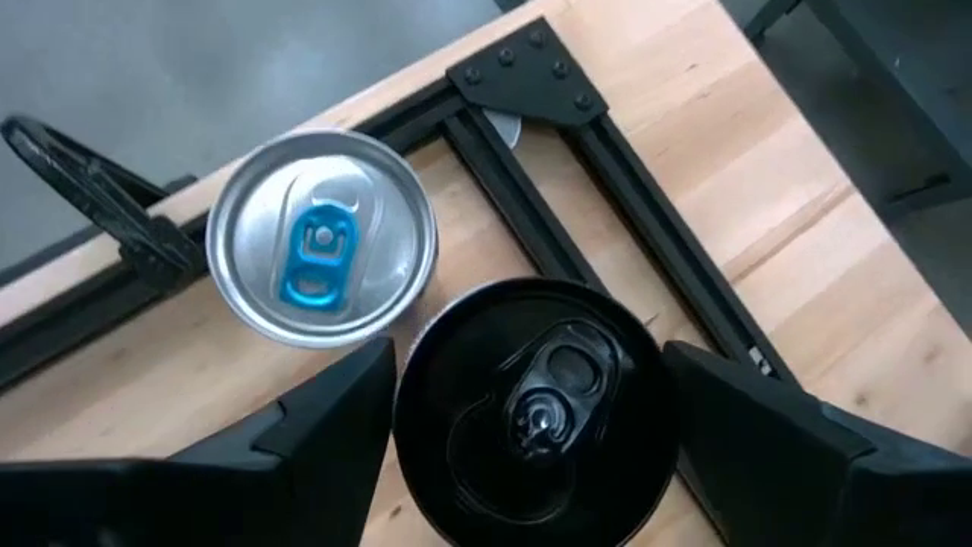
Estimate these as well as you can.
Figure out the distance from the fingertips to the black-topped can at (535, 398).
Roughly 17mm.
